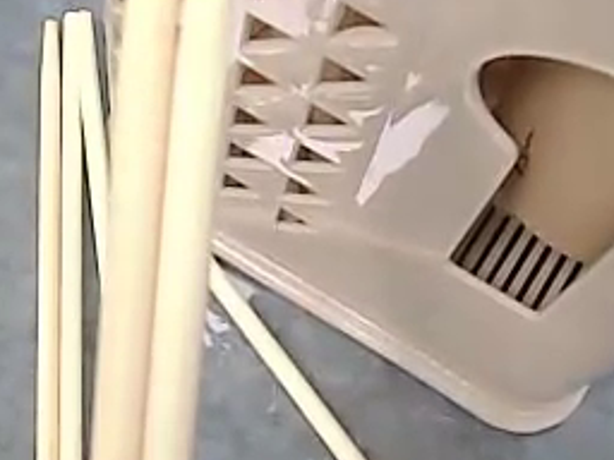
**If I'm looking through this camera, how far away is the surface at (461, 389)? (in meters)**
0.278

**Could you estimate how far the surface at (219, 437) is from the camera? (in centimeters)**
26.9

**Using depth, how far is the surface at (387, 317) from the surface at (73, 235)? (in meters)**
0.085

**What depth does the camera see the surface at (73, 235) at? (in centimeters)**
28.3

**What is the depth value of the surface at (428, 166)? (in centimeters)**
20.9

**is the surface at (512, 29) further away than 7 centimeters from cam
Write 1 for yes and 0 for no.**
1

